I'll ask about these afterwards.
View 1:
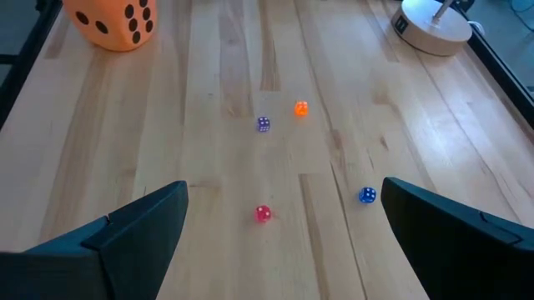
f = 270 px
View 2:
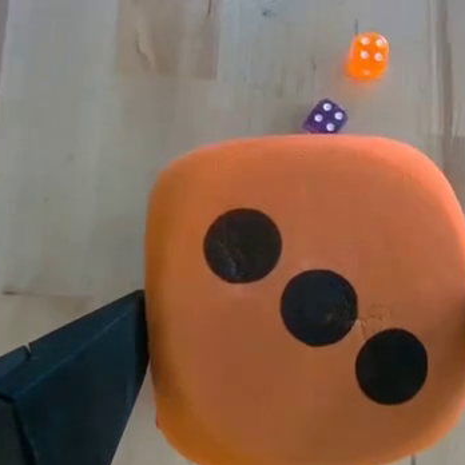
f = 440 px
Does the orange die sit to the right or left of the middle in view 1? left
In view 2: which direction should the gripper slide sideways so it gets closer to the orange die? right
